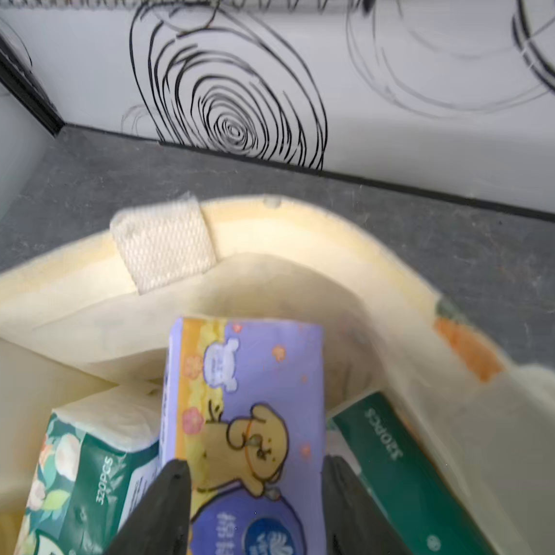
> How far in front of the end effector tip, along its axis, is the elephant tissue pack located at column 242, row 419?
~0.016 meters.
> Give the two-axis move, ignoring depth, that centers the gripper on the elephant tissue pack located at column 242, row 419.
Left 0.005 meters; up 0.004 meters.
> How far are the gripper fingertips from the canvas bag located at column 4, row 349?
~0.138 meters.
